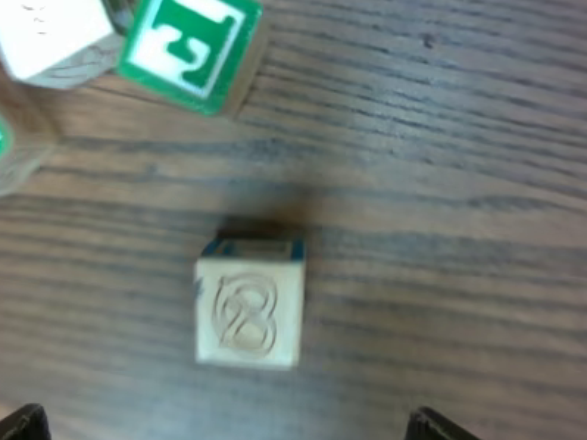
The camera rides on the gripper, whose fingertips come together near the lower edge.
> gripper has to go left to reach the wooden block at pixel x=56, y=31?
Yes
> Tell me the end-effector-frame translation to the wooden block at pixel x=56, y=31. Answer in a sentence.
The fingertips will meet the wooden block at pixel x=56, y=31 after a gripper-frame move of 4.3 centimetres to the left, 7.3 centimetres up and 6.3 centimetres forward.
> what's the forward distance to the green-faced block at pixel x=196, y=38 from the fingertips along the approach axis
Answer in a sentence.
Ignoring sideways offset, the green-faced block at pixel x=196, y=38 is ahead of the fingertips along the gripper's pointing direction by 5.6 centimetres.
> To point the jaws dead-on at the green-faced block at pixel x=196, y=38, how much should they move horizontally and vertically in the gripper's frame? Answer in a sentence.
In the gripper's own frame, pointing the fingers straight at the green-faced block at pixel x=196, y=38 calls for a shift of 0.7 centimetres to the left and 7.1 centimetres up.
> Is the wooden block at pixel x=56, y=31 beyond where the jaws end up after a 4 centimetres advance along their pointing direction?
Yes
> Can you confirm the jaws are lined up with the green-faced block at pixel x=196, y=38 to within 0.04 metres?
No
